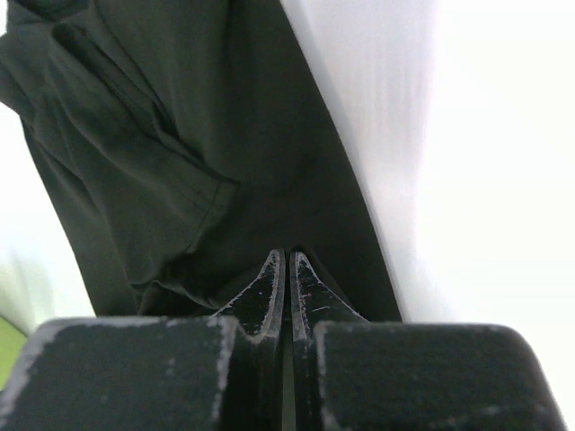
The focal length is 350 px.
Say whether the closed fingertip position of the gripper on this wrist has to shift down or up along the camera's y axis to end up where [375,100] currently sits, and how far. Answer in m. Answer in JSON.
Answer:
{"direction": "up", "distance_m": 0.068}

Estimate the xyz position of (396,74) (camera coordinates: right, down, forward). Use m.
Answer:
(0.044, -0.061, 0.147)

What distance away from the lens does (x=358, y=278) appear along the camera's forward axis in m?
0.170

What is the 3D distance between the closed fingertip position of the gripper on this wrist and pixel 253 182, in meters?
0.046

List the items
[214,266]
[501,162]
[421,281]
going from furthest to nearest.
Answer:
1. [214,266]
2. [421,281]
3. [501,162]

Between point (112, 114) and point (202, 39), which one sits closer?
point (202, 39)

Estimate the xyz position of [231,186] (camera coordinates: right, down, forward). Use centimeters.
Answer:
(-3.0, -1.6, 17.6)

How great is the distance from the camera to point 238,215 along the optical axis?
0.184 m

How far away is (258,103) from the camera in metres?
0.166

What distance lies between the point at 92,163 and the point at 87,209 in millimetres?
46

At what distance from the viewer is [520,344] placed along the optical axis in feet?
0.109

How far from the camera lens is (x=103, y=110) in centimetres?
21.4

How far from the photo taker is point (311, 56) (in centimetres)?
16.2

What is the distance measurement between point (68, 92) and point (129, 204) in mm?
83

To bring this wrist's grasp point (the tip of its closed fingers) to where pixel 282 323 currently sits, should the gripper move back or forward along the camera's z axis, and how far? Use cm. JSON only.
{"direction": "back", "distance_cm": 6.9}

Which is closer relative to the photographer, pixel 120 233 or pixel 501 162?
pixel 501 162

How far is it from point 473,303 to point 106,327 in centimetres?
15.4

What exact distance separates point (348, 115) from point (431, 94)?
3.6 centimetres

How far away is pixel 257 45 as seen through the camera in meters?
0.160

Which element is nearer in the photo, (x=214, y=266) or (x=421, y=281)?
(x=421, y=281)

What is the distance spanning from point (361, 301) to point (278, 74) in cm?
11.5

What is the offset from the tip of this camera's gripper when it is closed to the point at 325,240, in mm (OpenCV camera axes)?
(18, -6, 22)

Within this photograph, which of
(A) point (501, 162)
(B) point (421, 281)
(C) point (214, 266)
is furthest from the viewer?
(C) point (214, 266)

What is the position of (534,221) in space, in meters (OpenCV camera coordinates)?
(0.094, 0.001, 0.135)

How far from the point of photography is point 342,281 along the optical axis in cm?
17.2

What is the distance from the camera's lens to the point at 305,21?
0.525ft

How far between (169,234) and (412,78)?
14.9 cm
